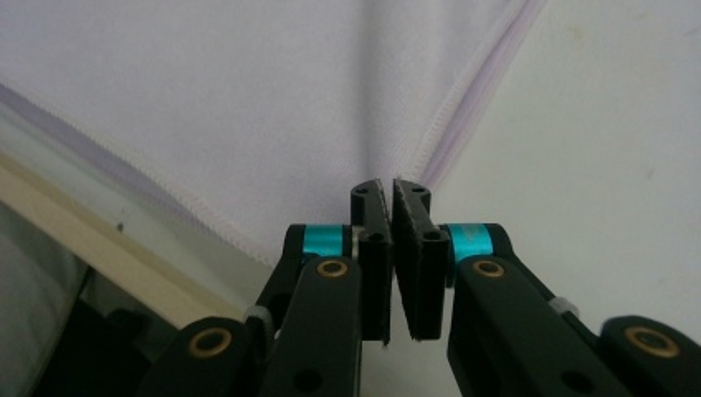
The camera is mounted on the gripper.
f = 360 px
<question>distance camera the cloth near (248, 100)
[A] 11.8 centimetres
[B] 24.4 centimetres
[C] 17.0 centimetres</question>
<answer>[C]</answer>
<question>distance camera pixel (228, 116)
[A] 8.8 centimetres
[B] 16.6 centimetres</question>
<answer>[B]</answer>
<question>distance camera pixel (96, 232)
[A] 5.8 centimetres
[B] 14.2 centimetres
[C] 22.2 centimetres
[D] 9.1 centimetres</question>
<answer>[B]</answer>
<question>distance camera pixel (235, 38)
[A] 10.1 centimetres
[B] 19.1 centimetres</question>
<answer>[B]</answer>
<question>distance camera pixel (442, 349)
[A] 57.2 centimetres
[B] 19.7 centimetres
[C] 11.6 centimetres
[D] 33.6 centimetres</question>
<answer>[C]</answer>
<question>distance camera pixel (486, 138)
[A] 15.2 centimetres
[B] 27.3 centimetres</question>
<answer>[A]</answer>
